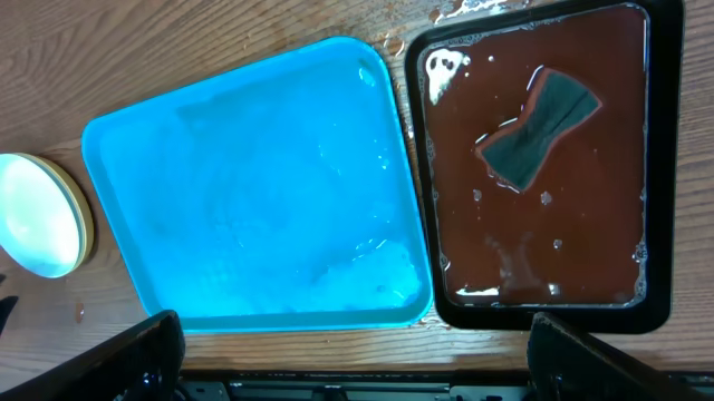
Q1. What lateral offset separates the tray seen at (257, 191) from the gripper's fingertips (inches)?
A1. 4.4 left

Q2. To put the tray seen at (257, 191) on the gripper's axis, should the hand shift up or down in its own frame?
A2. down

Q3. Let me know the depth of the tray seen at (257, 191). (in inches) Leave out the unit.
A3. 16.3

